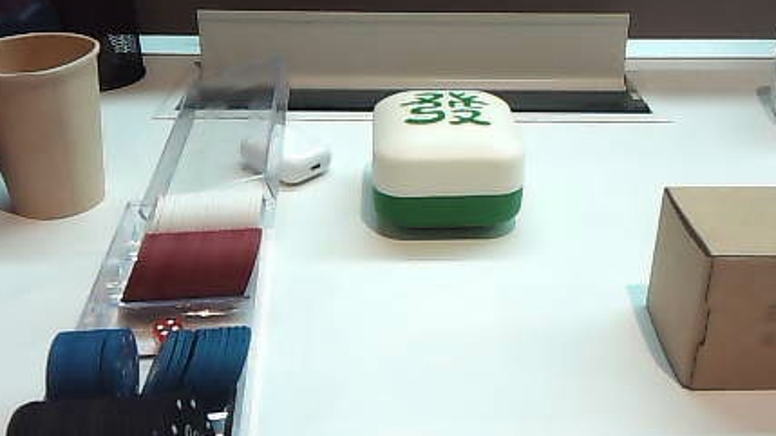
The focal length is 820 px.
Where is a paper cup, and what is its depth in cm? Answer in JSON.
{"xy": [35, 91], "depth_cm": 44.2}
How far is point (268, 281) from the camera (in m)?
0.433
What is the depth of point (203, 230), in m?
0.408
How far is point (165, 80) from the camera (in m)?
0.706
